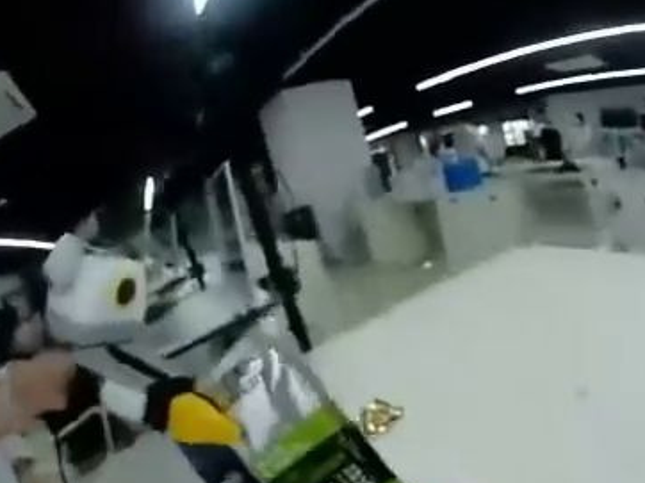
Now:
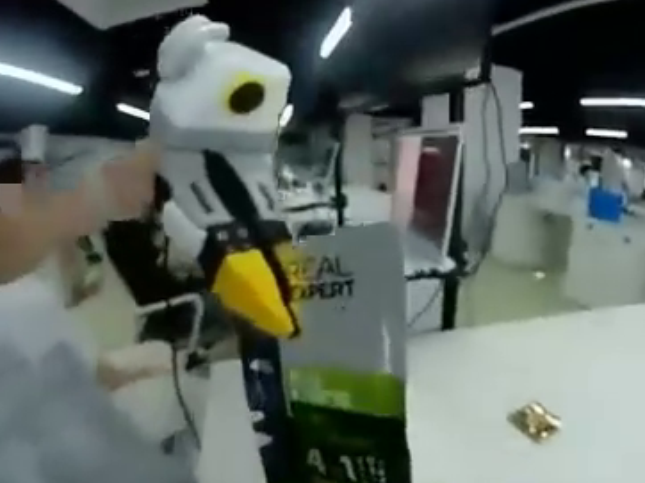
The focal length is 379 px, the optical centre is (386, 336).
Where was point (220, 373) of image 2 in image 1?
[105, 470]
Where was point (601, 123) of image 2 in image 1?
[444, 101]
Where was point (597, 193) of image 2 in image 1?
[451, 167]
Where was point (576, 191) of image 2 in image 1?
[429, 173]
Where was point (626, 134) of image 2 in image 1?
[471, 102]
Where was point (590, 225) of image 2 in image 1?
[453, 199]
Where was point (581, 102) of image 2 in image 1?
[418, 88]
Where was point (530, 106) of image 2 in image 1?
[369, 110]
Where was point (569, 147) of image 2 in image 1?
[423, 135]
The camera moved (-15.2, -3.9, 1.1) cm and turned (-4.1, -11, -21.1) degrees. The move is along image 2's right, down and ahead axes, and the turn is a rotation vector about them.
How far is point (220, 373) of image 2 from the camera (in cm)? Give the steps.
Same point in image 1: (105, 470)
Lens distortion: too large to triangulate
Depth by eye ≈ 56.5 cm
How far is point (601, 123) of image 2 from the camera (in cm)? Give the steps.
Same point in image 1: (444, 101)
Lens distortion: too large to triangulate
Depth by eye ≈ 369.5 cm
